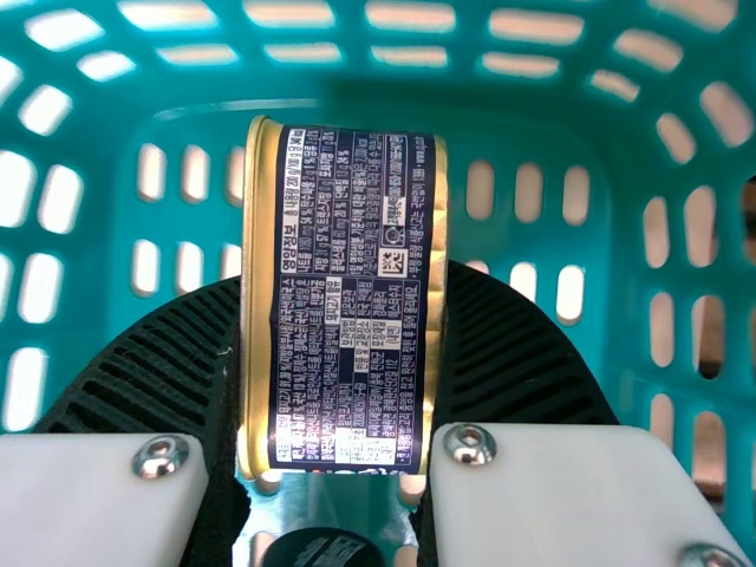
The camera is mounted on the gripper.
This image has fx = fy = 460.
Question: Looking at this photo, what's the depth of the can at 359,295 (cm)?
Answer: 10.8 cm

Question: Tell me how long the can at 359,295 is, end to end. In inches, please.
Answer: 3.2 in

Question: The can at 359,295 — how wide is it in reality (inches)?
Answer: 1.9 in

